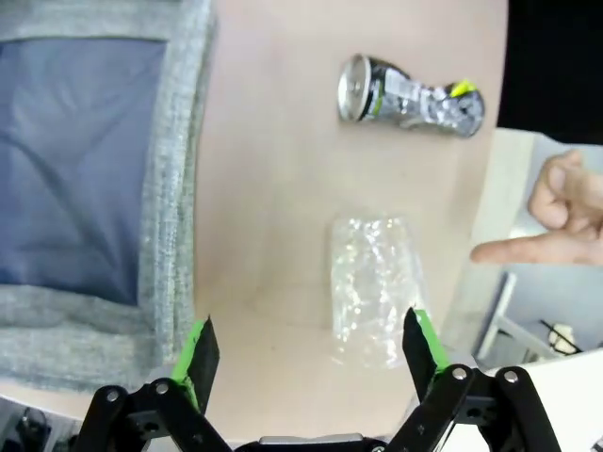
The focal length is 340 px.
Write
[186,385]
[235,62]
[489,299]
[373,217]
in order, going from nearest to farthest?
[186,385]
[235,62]
[373,217]
[489,299]

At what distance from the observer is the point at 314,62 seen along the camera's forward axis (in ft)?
0.807

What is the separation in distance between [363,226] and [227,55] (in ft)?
0.581

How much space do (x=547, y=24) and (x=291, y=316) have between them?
0.451 metres

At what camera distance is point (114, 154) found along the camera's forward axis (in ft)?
0.726

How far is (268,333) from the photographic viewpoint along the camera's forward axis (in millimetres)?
293

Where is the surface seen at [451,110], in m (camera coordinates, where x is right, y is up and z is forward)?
(0.118, 0.098, 0.240)

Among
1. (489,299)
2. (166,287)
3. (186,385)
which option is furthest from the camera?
(489,299)

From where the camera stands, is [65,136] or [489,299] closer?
[65,136]

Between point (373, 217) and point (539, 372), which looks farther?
point (539, 372)

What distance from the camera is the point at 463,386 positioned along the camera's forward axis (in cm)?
8.5

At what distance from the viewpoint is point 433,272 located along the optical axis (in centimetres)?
31.8

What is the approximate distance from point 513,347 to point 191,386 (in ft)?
5.929

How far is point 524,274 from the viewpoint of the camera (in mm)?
1358

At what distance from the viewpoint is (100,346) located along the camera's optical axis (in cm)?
19.7

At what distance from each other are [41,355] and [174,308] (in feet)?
0.360

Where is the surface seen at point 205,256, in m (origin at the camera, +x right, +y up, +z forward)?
(-0.074, -0.016, 0.264)

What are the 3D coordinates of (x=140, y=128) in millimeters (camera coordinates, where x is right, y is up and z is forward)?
(-115, 77, 221)

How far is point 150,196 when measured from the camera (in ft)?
0.762

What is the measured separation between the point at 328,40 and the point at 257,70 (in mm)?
62

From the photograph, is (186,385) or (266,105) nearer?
(186,385)

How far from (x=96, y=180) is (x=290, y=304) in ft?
0.614

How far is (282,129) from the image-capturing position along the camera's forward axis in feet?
0.834
